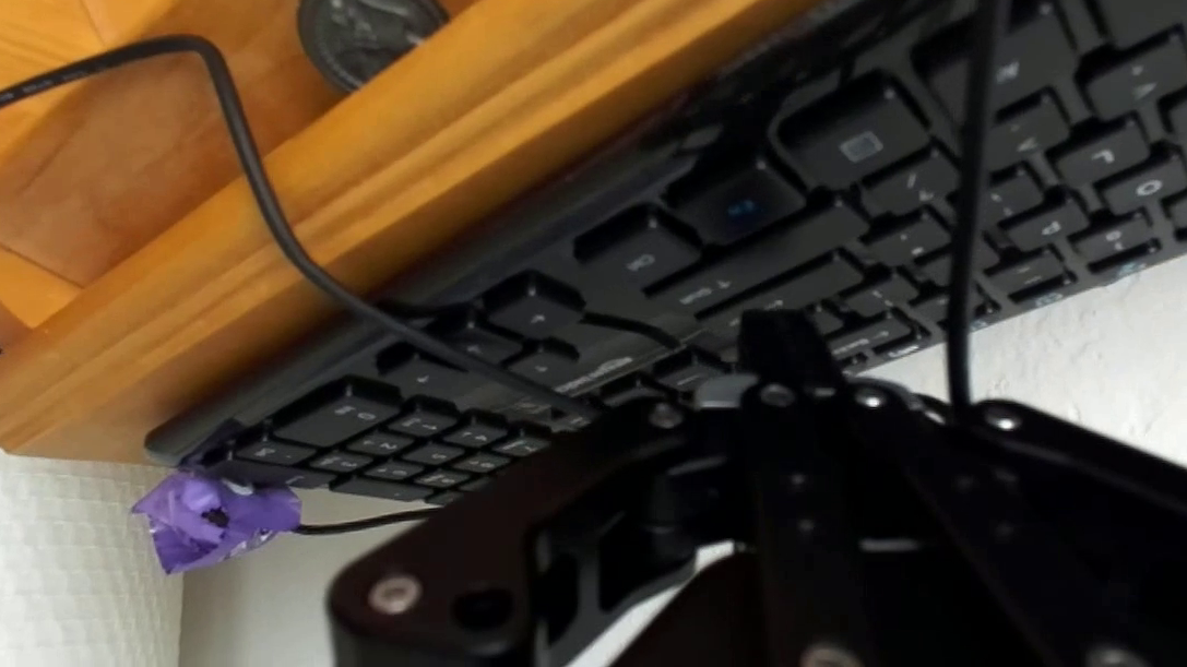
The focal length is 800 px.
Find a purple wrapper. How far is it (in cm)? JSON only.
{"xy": [215, 517], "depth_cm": 24.2}
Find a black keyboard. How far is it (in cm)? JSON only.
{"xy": [764, 204], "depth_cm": 14.6}
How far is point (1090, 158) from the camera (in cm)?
14.7
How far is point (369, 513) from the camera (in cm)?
32.4
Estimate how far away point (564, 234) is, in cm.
15.2
